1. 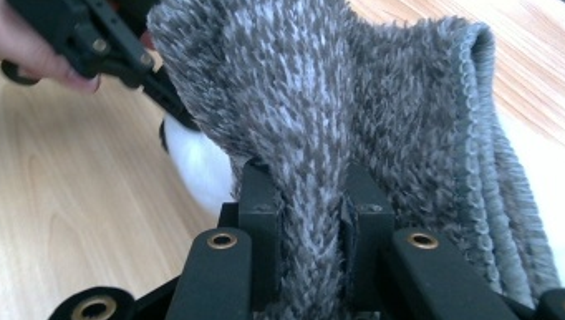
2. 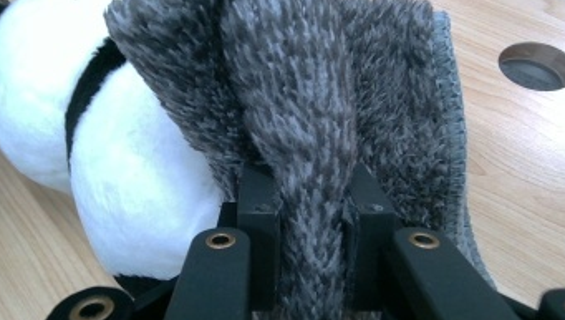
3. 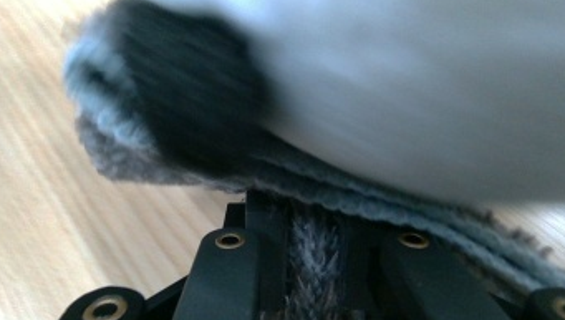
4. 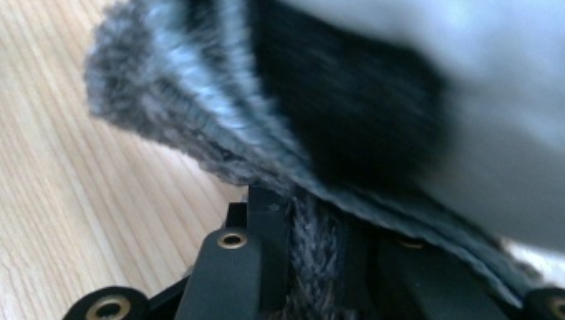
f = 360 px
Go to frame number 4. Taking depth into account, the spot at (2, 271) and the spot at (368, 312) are 120 mm apart.
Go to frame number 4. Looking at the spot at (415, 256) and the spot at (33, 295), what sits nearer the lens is the spot at (415, 256).
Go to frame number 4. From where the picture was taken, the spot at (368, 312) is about 76 mm away.
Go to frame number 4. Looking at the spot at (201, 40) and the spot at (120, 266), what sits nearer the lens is the spot at (201, 40).
